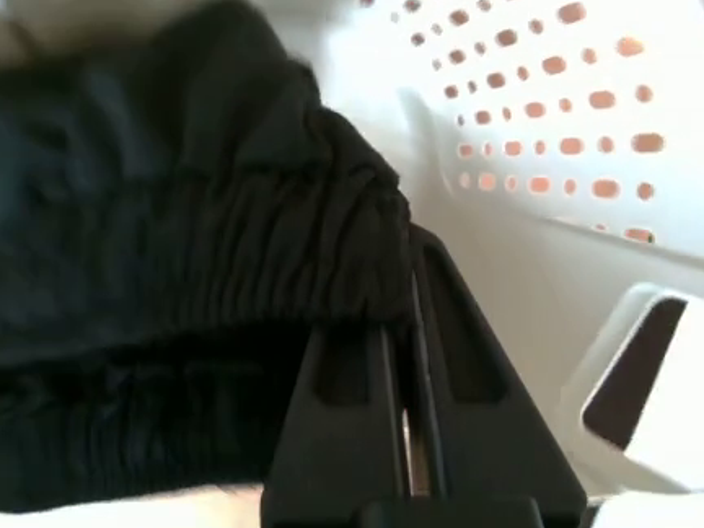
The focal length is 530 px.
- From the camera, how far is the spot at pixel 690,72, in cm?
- The z-distance from the camera to the spot at pixel 690,72 is 35 centimeters.
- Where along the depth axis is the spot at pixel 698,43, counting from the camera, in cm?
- The spot at pixel 698,43 has a depth from the camera of 34 centimeters.
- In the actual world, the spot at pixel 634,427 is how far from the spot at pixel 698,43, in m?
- The distance of the spot at pixel 634,427 from the spot at pixel 698,43 is about 0.56 meters.
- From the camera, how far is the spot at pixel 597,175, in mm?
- Looking through the camera, the spot at pixel 597,175 is about 432 millimeters away.
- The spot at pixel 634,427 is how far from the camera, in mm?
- Seen from the camera, the spot at pixel 634,427 lies at a depth of 731 millimeters.
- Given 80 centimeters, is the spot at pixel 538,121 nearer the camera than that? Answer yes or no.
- yes
